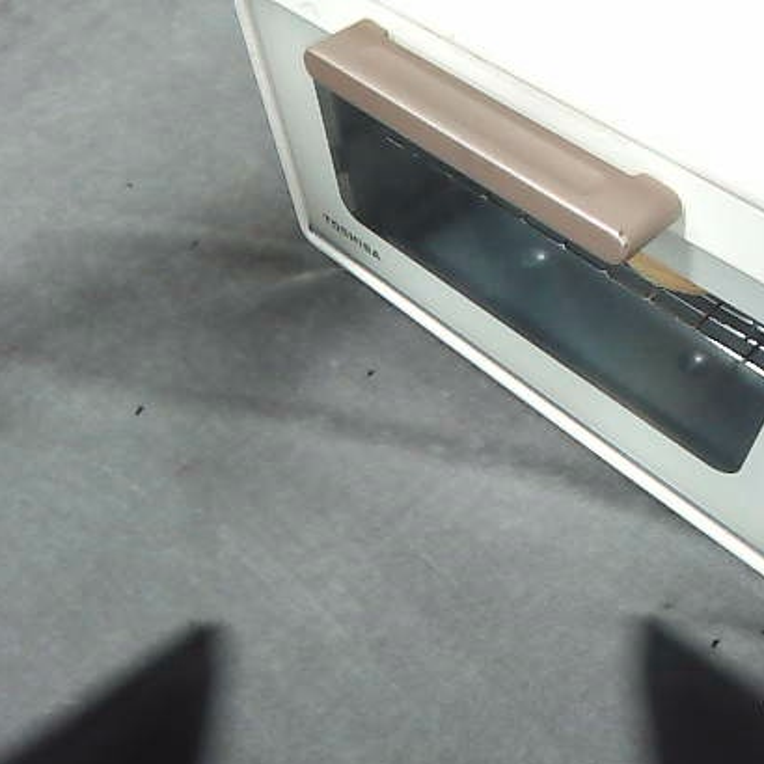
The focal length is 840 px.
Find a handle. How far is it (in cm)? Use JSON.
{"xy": [599, 205], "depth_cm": 23.9}
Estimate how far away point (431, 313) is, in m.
0.436
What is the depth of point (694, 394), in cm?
30.9
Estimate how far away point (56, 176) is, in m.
0.549
